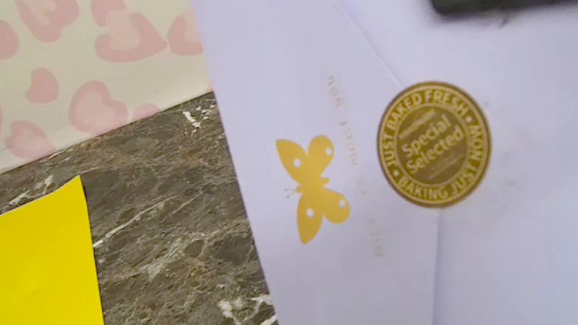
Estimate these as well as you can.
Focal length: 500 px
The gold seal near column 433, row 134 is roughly 0.025 m across.
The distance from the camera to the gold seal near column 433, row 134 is 0.107 m.
